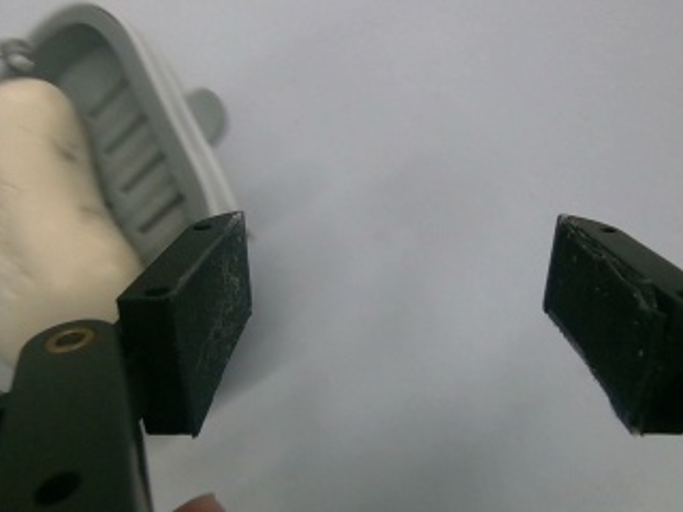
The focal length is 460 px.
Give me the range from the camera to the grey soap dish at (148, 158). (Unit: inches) 6.3 in
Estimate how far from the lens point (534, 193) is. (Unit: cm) 19.2 cm
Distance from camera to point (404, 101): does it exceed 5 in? Yep
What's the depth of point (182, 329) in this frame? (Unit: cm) 7.8 cm
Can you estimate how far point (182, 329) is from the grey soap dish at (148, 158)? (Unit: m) 0.101 m
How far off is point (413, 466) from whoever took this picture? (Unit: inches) 6.3 in
